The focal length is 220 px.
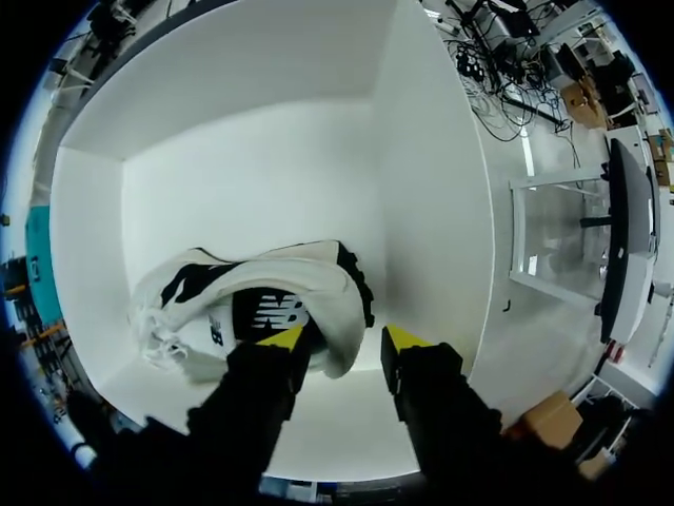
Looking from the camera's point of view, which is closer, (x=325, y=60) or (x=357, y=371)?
(x=325, y=60)

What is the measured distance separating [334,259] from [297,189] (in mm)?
75

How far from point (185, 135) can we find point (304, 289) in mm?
241

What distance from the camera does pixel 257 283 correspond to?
0.439 feet

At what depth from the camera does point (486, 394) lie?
113.2 cm

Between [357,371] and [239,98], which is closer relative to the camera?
[239,98]

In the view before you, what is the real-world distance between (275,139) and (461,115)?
18.1 centimetres

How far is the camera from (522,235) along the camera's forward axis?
3.026 feet

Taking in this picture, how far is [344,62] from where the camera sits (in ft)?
0.43

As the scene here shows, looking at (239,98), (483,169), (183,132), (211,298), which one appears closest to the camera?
(483,169)

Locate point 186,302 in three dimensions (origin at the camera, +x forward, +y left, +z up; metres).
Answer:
(0.126, 0.110, -0.038)

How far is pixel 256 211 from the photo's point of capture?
0.20m

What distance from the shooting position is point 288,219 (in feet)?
0.67

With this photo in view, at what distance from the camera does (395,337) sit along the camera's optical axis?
95mm

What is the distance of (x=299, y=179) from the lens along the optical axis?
201mm

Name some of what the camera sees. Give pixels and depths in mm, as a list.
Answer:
- dark side logo (194, 281): 147 mm
- open white cardboard shoebox (263, 157): 199 mm

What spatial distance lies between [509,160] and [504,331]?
1.05m

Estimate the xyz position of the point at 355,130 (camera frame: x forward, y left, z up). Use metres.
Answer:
(0.195, -0.013, 0.115)
